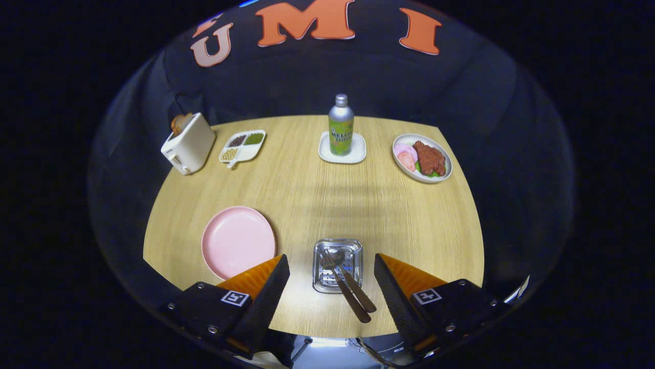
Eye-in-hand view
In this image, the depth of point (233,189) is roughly 0.40 m.
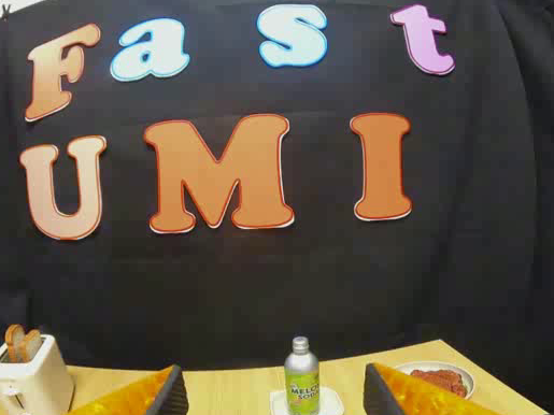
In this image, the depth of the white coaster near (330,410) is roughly 0.54 m.
